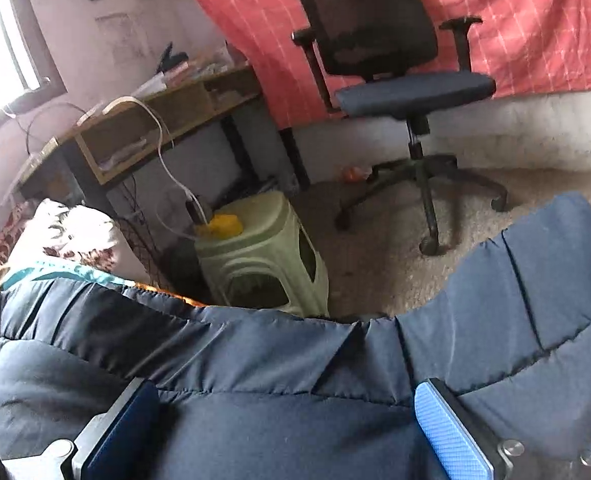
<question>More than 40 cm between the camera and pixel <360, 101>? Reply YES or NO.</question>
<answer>YES.</answer>
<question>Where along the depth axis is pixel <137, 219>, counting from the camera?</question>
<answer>106.7 cm.</answer>
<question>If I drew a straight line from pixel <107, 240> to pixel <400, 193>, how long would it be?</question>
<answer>114.4 cm.</answer>
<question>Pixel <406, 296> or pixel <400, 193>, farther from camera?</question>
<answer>Pixel <400, 193>.</answer>
